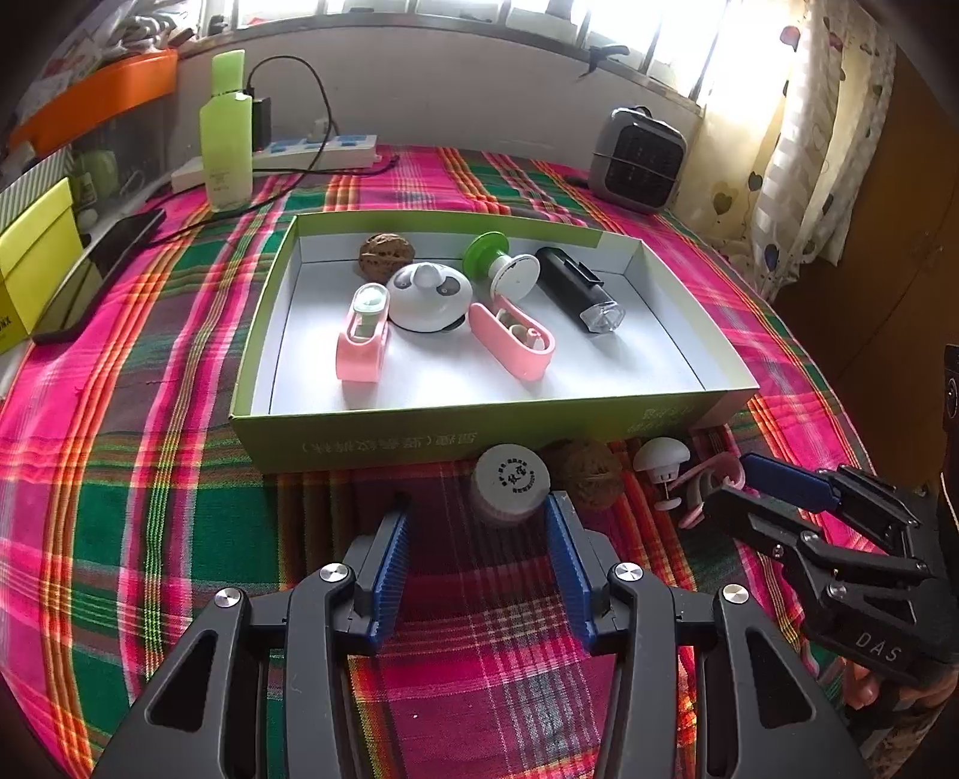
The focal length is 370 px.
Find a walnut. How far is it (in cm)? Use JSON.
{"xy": [591, 476], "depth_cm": 12.4}
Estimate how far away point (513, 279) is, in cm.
18.8
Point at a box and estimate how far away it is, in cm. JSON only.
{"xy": [491, 429], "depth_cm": 12.6}
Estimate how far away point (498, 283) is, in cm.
18.3
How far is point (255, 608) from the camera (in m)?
0.065
